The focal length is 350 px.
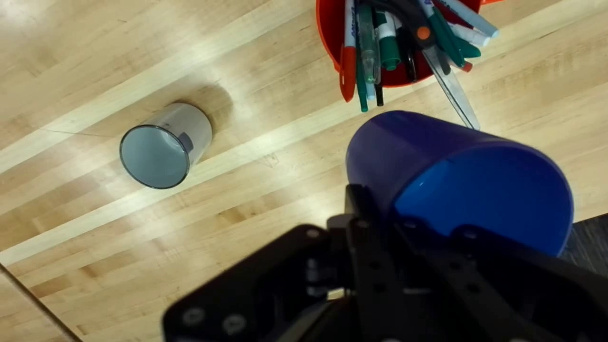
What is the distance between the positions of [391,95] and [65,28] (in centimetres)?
38.3

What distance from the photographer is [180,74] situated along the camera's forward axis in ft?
1.36

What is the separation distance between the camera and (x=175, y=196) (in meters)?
0.50

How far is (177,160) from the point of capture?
0.36m

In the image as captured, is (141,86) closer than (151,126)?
No

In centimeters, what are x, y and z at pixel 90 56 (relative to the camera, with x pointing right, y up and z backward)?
(-25.2, 13.6, -41.2)

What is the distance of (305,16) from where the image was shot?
37.9 cm

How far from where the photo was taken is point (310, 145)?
448mm

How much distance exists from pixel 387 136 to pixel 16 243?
2.139 ft

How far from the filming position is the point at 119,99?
1.427 feet

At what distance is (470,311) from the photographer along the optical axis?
0.08 meters

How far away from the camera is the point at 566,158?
43.0cm

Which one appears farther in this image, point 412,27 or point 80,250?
point 80,250

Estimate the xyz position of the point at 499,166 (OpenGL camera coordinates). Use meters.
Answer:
(0.102, 0.002, -0.182)

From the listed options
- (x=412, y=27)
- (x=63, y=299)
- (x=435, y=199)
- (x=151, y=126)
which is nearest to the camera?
(x=435, y=199)

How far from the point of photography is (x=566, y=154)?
0.43m

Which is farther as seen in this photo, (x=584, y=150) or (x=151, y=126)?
(x=584, y=150)

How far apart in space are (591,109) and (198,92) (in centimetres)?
46.0

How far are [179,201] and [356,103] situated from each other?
0.29 meters

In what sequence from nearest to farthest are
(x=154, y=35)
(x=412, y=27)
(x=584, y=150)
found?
(x=412, y=27), (x=154, y=35), (x=584, y=150)

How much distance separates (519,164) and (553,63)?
0.29 m

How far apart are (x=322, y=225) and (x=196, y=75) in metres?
0.26

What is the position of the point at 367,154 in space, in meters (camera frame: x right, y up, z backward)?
(0.032, 0.009, -0.177)
